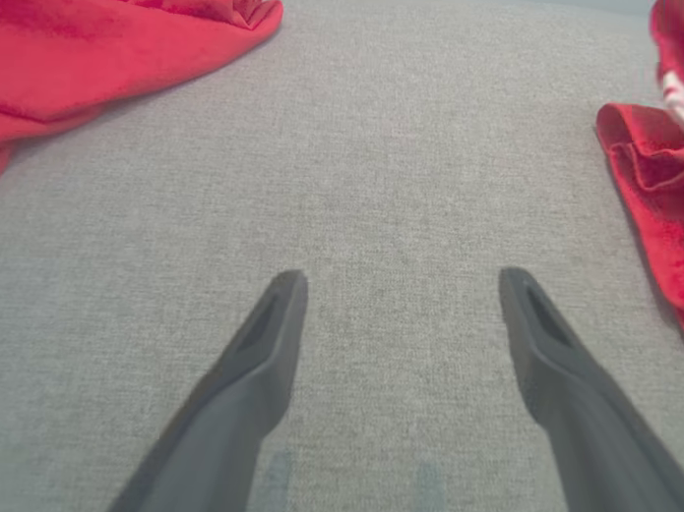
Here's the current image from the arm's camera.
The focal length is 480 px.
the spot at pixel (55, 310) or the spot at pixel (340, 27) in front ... the spot at pixel (55, 310)
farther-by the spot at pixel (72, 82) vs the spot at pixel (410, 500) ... 8.3 cm
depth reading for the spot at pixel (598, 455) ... 6.3 cm
